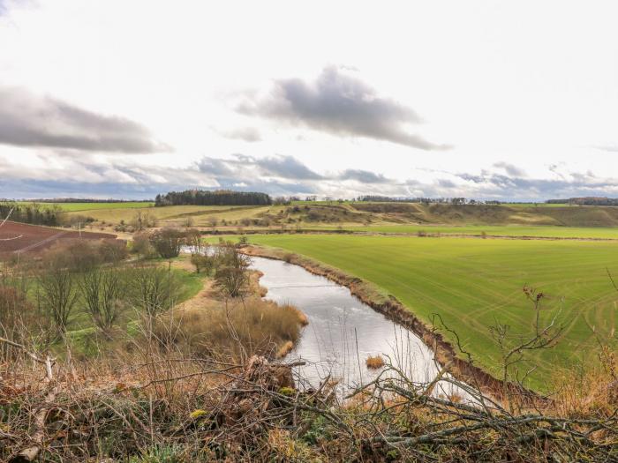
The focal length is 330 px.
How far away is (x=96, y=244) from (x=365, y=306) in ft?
91.6

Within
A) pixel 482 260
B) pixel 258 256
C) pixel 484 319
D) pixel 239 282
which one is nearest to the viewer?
pixel 484 319

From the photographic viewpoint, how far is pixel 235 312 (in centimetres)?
2408

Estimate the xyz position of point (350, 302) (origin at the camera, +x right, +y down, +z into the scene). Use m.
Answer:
(4.44, 7.57, 34.66)

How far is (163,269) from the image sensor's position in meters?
28.3

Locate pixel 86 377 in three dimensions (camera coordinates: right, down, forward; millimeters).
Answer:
(-2873, 1885, 4238)

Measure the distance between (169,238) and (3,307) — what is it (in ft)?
134

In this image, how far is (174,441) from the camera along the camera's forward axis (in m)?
3.27

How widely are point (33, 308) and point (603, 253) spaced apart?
75653 mm

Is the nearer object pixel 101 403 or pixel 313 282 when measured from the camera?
pixel 101 403

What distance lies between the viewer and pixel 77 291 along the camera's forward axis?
80.4ft

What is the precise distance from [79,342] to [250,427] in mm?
21379

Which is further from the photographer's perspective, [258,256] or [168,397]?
[258,256]

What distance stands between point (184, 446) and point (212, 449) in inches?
11.0

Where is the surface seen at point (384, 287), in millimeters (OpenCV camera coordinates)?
(8700, 6512, 37750)

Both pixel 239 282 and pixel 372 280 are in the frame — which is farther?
pixel 372 280

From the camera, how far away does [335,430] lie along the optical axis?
334 centimetres

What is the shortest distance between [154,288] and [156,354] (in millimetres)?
23109

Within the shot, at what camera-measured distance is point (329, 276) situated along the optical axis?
159 feet

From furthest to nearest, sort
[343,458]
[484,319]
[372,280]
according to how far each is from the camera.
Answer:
[372,280] → [484,319] → [343,458]

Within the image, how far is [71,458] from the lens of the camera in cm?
314

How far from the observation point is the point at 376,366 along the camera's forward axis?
1844 centimetres

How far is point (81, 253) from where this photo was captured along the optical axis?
2719 centimetres
